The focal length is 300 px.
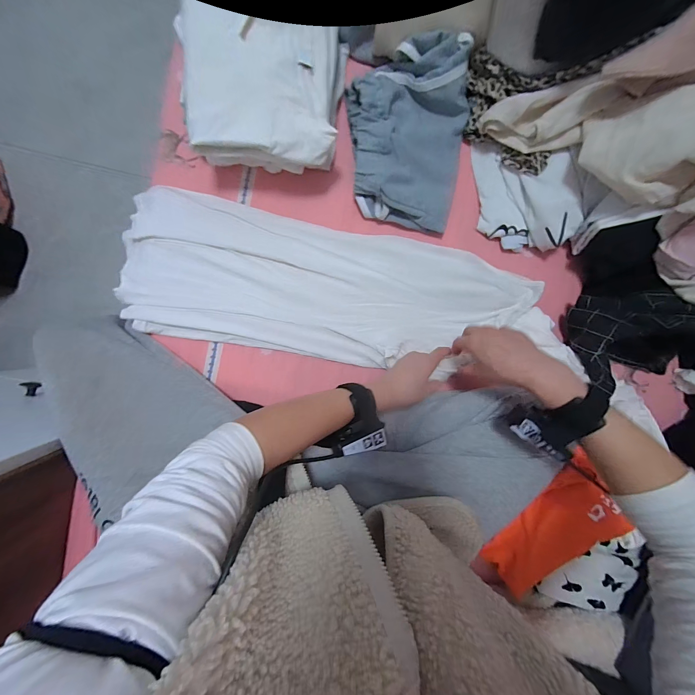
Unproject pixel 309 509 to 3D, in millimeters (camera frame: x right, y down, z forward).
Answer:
(-32, 137, 252)

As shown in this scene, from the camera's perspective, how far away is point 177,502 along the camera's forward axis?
8.11 inches

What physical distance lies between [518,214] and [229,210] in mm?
474

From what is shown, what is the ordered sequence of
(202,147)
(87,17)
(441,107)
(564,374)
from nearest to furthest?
(564,374) < (202,147) < (441,107) < (87,17)

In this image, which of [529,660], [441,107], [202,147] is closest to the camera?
[529,660]

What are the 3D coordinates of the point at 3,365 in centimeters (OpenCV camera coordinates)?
(-102.4, 5.4, 88.5)

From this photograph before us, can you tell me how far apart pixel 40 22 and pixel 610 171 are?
5.105 ft

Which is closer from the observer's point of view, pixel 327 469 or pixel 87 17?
pixel 327 469

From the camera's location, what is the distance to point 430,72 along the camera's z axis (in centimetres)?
45.2

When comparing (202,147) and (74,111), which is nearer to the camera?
(202,147)

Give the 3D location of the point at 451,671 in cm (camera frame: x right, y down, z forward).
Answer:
(5.9, 18.5, 17.0)

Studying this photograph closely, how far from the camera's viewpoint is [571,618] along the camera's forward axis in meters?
0.49

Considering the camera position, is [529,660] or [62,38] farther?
[62,38]

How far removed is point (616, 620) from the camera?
483mm

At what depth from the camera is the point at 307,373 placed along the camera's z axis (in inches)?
20.26

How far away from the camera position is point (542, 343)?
48.7 centimetres

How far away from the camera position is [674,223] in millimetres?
408

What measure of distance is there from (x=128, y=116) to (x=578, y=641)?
1.66 metres

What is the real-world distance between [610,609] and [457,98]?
85.9cm

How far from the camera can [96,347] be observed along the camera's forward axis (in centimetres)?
42.1

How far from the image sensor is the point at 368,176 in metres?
0.45

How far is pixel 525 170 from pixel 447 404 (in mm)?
390

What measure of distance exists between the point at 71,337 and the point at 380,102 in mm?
573
